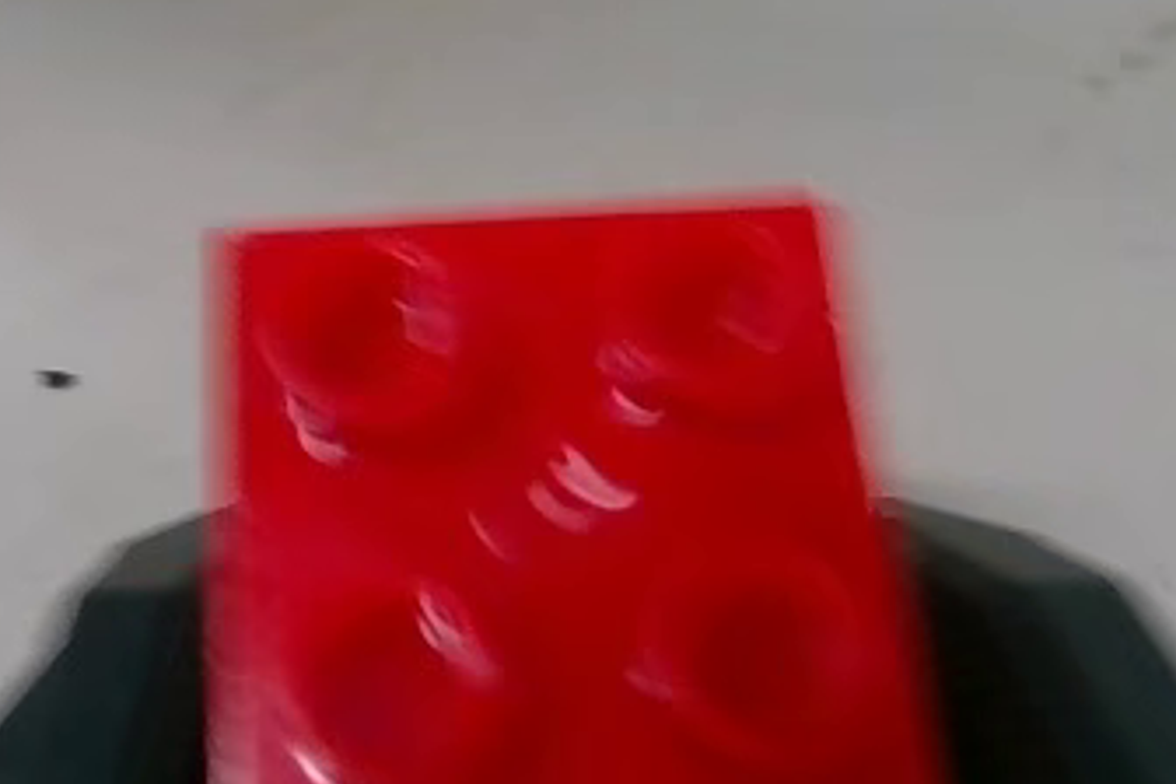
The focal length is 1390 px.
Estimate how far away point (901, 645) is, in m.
0.075
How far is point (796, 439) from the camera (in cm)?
8.0
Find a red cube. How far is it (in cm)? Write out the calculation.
Pixel: (561, 589)
Opposite edges: (213, 564), (883, 524)
Apparent size = √((883 − 213)² + (564 − 524)²) = 671 px
Real size ≈ 3.8 cm
Distance = focal length × real size / apparent size = 1390 × 3.8 / 671 = 7.9 cm
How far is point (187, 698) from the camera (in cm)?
8.0
